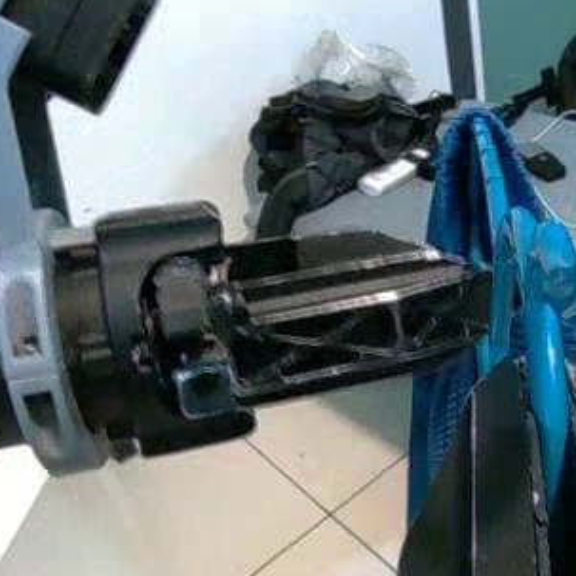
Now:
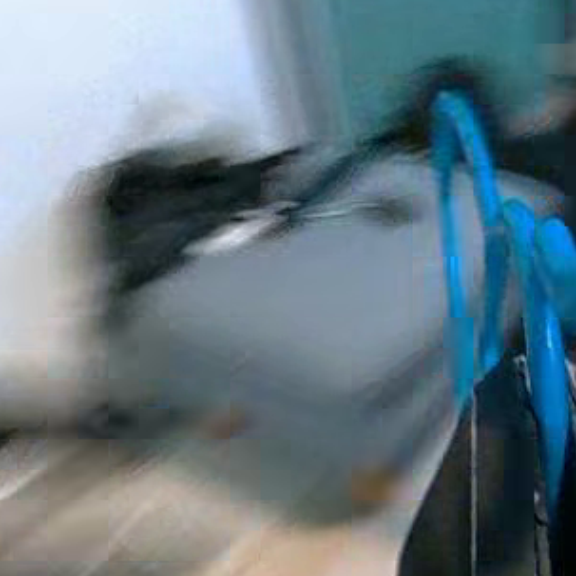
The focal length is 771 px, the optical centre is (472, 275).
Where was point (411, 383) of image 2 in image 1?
hidden
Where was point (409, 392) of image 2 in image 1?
hidden
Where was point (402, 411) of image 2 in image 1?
hidden
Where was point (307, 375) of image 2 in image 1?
hidden
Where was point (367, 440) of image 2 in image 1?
hidden
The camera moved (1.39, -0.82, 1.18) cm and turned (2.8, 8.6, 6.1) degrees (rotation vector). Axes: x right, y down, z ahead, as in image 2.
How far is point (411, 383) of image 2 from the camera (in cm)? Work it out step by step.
Same point in image 1: hidden, so can't triangulate
Depth ~ 91.5 cm
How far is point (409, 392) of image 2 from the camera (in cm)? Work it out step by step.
Same point in image 1: hidden, so can't triangulate
Depth ~ 92.4 cm
